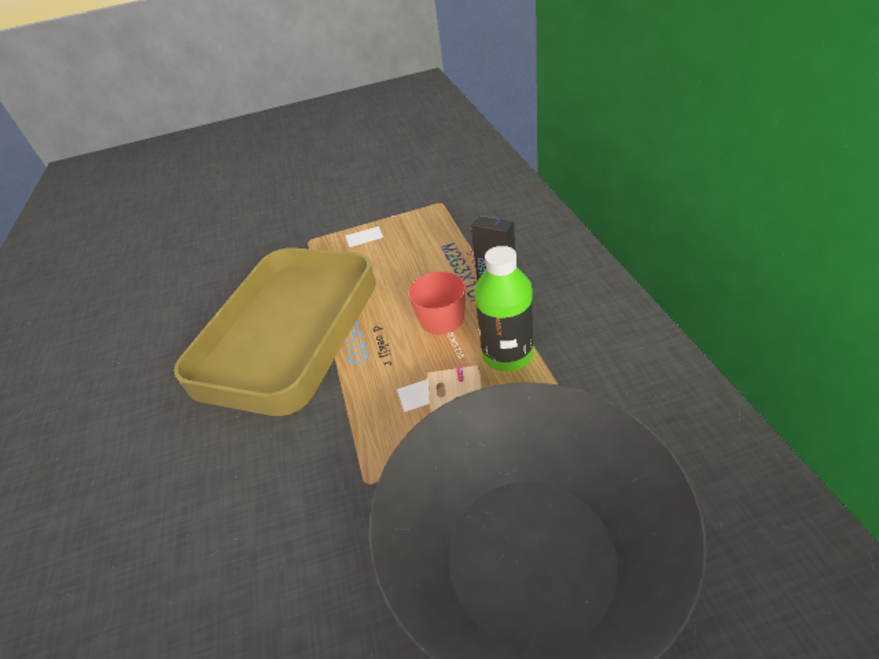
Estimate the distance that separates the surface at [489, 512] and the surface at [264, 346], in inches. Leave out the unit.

14.0

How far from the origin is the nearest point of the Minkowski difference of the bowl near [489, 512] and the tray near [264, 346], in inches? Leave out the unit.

7.2

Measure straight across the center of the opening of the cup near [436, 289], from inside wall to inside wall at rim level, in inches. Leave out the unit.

2.6

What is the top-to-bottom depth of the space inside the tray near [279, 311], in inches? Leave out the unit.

1.2

